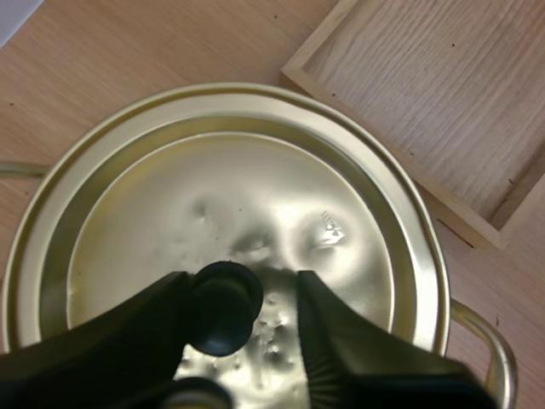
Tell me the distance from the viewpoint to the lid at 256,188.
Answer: about 13.4 cm
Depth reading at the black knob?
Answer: about 11.4 cm
